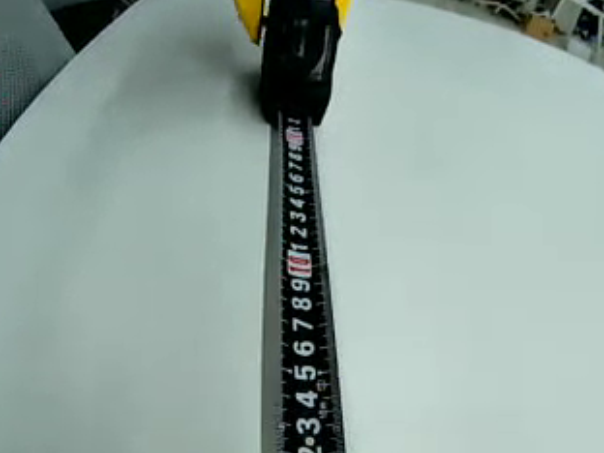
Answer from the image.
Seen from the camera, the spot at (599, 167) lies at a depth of 30.8 cm.
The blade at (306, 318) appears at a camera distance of 15.5 cm.
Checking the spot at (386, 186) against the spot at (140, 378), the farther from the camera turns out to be the spot at (386, 186).
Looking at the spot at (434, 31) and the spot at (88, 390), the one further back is the spot at (434, 31).
